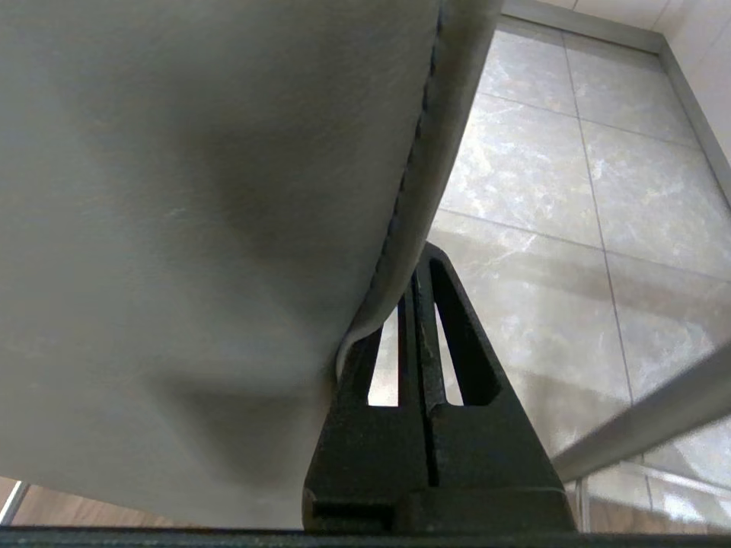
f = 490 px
1. If you stretched a string from the spot at (722,492) straight to the spot at (675,188), how long would it be?
The distance is about 85 cm.
2. Tell me the distance between the spot at (495,71) and the spot at (510,129).
I get 32 cm.
3. How much distance separates the camera from the spot at (659,340)?
Its depth is about 102 cm.
4. So how far away from us is the spot at (722,492) in this picture?
Its depth is about 83 cm.
5. Which one is less deep in the scene, the spot at (510,129) or the spot at (623,472)?
That would be the spot at (623,472).
6. quick check: the spot at (495,71) or the spot at (675,188) closer to cam?
Should be the spot at (675,188).
